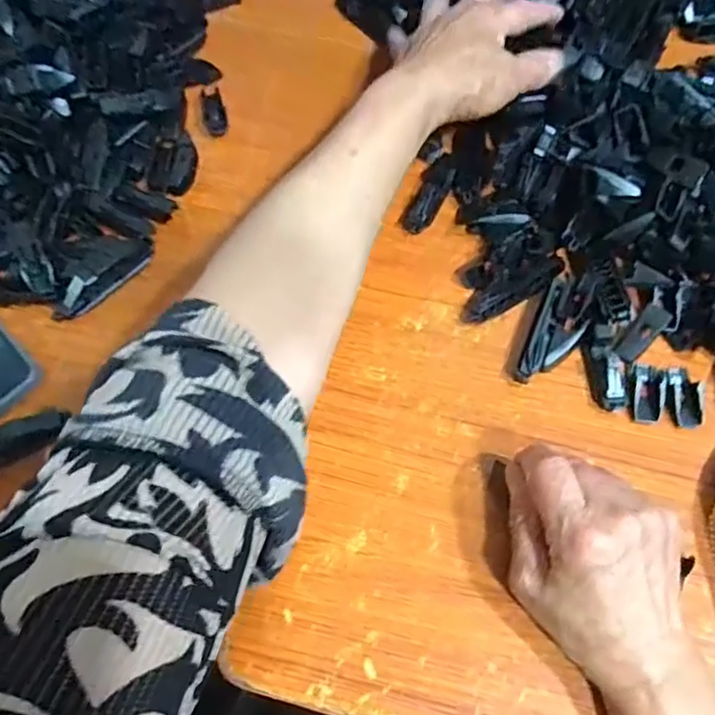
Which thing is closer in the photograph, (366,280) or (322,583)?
(322,583)

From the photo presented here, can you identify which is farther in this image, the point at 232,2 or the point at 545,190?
the point at 232,2

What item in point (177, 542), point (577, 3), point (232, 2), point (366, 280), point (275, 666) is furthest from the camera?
point (232, 2)

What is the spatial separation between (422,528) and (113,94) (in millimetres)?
396

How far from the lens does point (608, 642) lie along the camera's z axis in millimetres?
276

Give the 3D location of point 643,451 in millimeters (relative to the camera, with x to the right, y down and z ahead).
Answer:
(177, 59, 368)

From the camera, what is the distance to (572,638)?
28.4 cm

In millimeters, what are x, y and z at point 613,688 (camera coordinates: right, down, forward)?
(123, 159, 278)

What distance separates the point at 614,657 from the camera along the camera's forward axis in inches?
10.87

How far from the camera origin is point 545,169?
44.1cm

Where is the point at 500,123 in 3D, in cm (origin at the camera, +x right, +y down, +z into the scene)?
(10.7, -17.3, 47.2)

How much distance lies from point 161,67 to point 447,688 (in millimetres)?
507

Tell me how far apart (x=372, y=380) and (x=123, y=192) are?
23.6 cm

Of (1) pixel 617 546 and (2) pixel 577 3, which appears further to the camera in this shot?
(2) pixel 577 3

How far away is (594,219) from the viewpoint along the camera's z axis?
15.88 inches

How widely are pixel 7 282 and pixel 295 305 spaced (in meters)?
0.26

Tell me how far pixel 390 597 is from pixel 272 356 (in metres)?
0.16

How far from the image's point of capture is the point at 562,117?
0.45 metres

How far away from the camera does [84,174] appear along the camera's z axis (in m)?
0.47

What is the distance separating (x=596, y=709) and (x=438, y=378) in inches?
8.18

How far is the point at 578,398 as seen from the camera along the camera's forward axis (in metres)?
0.39

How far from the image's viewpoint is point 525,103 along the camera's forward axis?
456mm

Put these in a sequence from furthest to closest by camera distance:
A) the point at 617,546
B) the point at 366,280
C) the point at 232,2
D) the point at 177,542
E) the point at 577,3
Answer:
the point at 232,2 > the point at 577,3 > the point at 366,280 > the point at 617,546 > the point at 177,542
